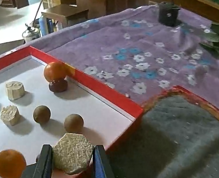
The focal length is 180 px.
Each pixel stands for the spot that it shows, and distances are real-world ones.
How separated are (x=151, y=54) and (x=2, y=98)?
29.8 cm

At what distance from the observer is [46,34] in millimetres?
1730

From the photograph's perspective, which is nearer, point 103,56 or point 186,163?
point 186,163

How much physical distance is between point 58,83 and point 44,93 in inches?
1.03

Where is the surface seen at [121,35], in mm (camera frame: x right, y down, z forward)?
(33, -132, 428)

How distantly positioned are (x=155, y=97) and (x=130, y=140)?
87mm

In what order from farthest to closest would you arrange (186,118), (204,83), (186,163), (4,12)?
(4,12) → (204,83) → (186,118) → (186,163)

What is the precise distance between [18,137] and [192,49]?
0.414 m

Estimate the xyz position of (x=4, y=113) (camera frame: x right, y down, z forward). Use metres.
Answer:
(-0.132, 0.029, 0.197)

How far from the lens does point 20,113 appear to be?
219mm

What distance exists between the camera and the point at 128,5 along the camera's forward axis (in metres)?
1.473

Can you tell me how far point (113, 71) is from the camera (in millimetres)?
317

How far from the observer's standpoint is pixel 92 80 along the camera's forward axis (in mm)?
251

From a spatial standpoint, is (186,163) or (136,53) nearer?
(186,163)

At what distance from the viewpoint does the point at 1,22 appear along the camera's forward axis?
2.585m

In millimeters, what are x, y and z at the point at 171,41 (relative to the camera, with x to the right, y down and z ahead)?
(159, -119, 422)

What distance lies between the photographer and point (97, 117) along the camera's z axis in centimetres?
22.9

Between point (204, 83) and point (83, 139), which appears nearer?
point (83, 139)

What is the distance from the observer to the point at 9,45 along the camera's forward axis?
94.5cm

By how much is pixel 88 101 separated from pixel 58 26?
1879 millimetres

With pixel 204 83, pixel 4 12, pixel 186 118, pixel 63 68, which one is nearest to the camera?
pixel 186 118

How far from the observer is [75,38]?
1.329 feet

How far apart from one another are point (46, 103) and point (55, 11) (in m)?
1.440
